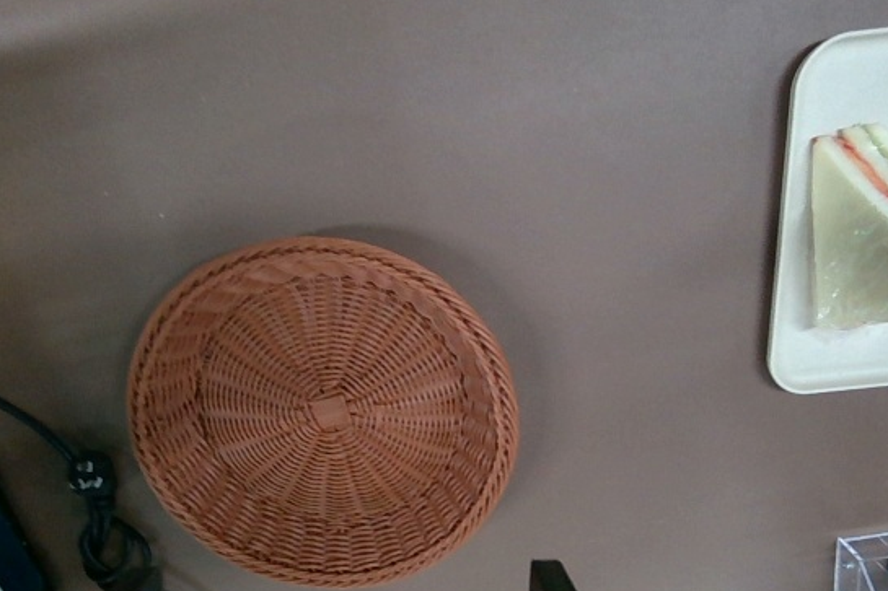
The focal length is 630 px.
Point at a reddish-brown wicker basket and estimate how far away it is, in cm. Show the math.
Pixel: (323, 402)
Edges: (131, 411), (517, 411)
Size in pixels = 517 - 131 = 386 px
True size ≈ 28.7 cm
Depth = focal length × true size / size in pixels = 630 × 28.7 / 386 = 46.8 cm
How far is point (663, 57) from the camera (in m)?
0.433
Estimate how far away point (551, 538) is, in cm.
57.3
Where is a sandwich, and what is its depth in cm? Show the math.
Pixel: (880, 223)
Edges: (878, 125), (884, 321)
Size in pixels = √((884 - 878)² + (321 - 125)²) = 196 px
True size ≈ 13.9 cm
Depth = focal length × true size / size in pixels = 630 × 13.9 / 196 = 44.7 cm
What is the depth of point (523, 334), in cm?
50.4
